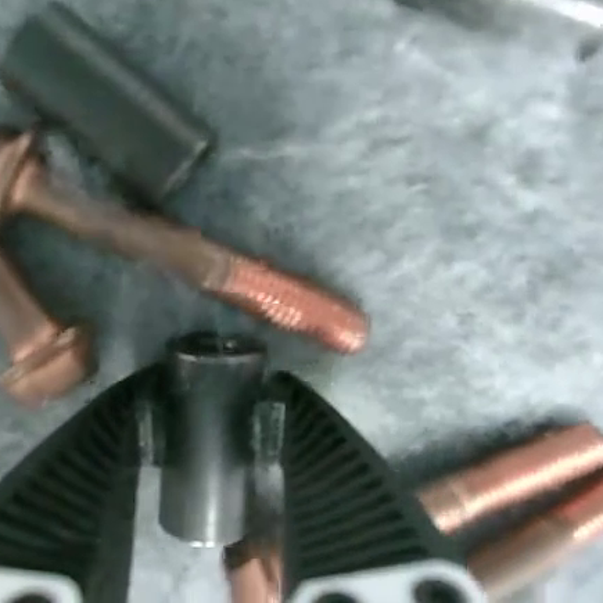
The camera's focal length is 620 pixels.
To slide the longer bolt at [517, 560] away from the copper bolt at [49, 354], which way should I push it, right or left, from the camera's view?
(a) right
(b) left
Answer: a
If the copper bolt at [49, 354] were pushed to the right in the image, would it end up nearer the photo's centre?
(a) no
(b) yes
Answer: b
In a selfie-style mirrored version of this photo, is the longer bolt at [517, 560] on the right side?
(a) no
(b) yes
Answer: a
